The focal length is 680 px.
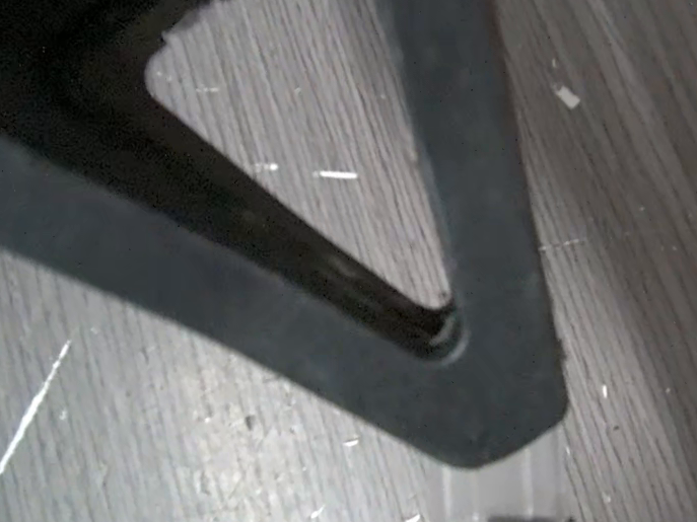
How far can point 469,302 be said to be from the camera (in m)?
0.07

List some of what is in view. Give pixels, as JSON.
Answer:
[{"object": "clear cover", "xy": [505, 498]}]

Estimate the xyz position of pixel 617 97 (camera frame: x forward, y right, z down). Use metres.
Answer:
(0.151, 0.062, -0.036)

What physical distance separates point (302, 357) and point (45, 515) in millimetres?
136

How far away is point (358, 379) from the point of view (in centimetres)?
7.0

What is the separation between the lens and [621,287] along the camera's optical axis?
5.55 inches

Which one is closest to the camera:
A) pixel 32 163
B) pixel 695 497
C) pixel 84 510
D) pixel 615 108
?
pixel 32 163

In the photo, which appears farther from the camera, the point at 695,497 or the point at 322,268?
the point at 695,497

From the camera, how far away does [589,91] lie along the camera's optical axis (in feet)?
0.50

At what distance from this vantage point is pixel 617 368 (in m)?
0.14

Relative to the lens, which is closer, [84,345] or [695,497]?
[695,497]

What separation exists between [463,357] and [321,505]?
0.321ft

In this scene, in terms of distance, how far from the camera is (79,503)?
0.18 metres

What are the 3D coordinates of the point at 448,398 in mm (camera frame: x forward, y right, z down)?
(70, 11, 13)

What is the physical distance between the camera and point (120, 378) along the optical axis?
18.1 cm

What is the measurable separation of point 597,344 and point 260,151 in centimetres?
9.2

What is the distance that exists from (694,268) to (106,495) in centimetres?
14.3

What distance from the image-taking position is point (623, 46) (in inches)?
6.01
